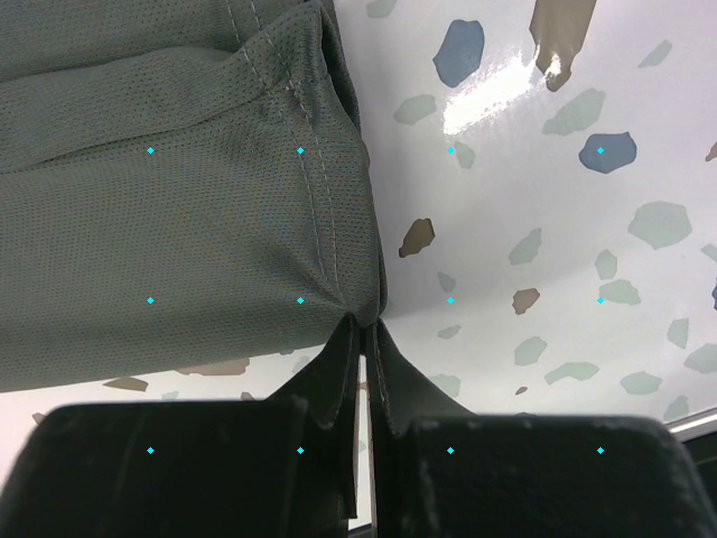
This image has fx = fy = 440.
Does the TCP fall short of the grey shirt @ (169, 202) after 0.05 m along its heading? no
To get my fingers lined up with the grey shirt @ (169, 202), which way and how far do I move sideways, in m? 0.059 left
